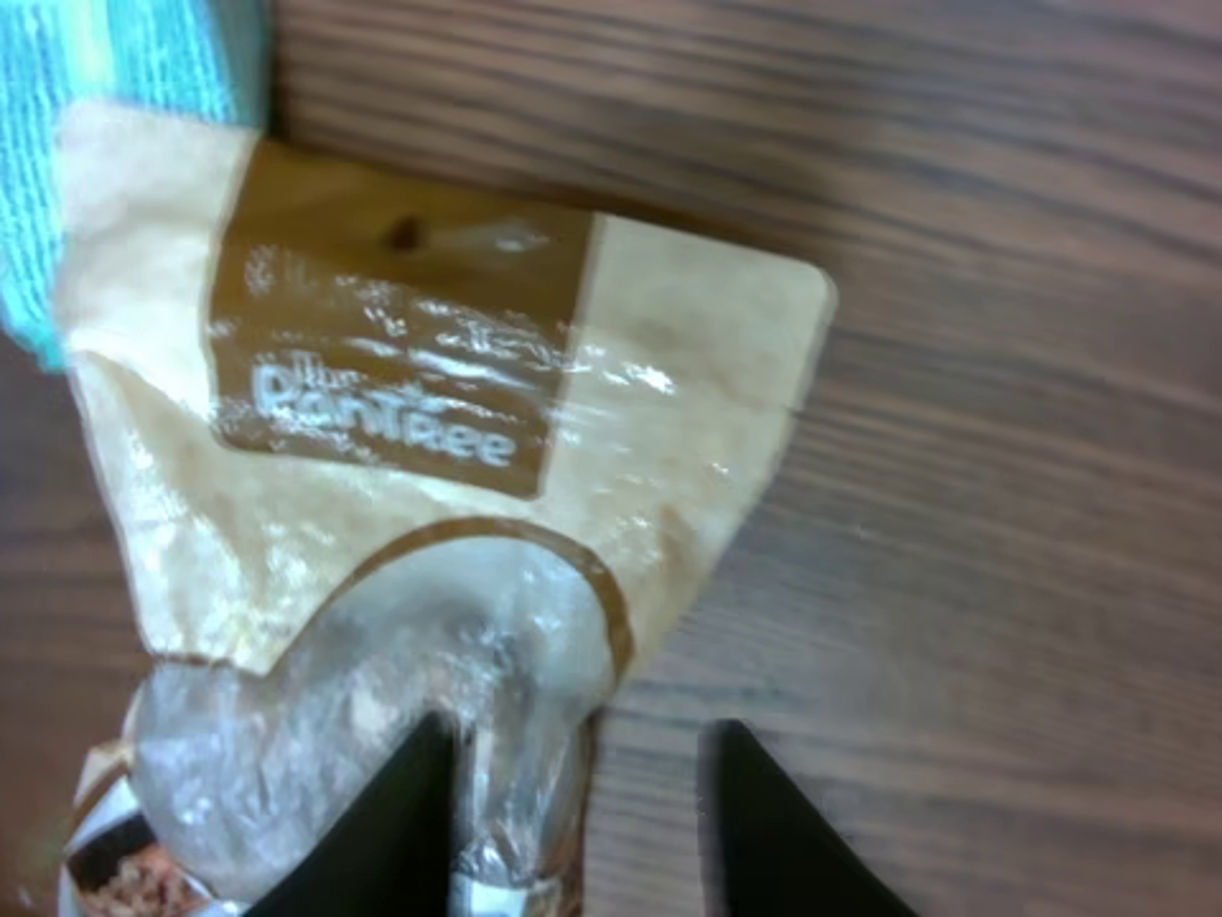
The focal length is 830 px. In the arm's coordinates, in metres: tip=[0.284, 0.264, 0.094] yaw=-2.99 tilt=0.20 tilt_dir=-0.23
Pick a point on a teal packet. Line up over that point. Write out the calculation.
Teal packet: pixel (14, 54)
Spot straight below the gripper: (681, 497)
Offset right in the image: about -0.134 m
Offset up in the image: about 0.083 m
Image right, in the arm's axes = (cos(yaw), sin(yaw)) = (cos(-2.99), sin(-2.99)) = (-0.989, -0.151)
Image up, in the arm's axes = (-sin(yaw), cos(yaw)) = (0.151, -0.989)
Move = offset right * image right + offset up * image up = -0.134 * (-0.989, -0.151) + 0.083 * (0.151, -0.989) = (0.145, -0.062) m
Goal = tip + move = (0.284, 0.264) + (0.145, -0.062) = (0.429, 0.202) m
Length of the move = sqrt(0.145^2 + (-0.062)^2) = 0.158 m
Lined up to begin with (within 0.02 m)? 0.158 >= 0.02, so no
